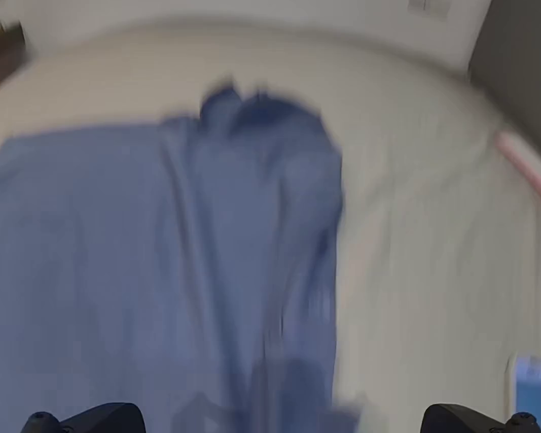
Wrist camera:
**Question:** What's the distance from my viewpoint to the spot at [401, 295]? (in cm)
**Answer:** 25.7

**Question:** Estimate the true distance between the spot at [141, 267] and the spot at [371, 344]. (in cm)
**Answer:** 22.9

**Question:** Which one is more in the foreground, the spot at [108, 109] or the spot at [324, 57]?
**Answer:** spot at [108, 109]

**Question:** Depth of the spot at [141, 267] from the viewer? (in cm)
**Answer:** 26.3

**Question:** Judge whether the spot at [371, 344] lies more than 10 centimetres away from the camera. Return a boolean.
**Answer:** True

**Question:** Which is the closer of the two, the spot at [365, 318] or the spot at [140, 130]?
**Answer:** spot at [365, 318]

**Question:** How far would I have to move to get from the spot at [365, 318] to the spot at [108, 109] in a straight line? (in cm)
**Answer:** 57.7

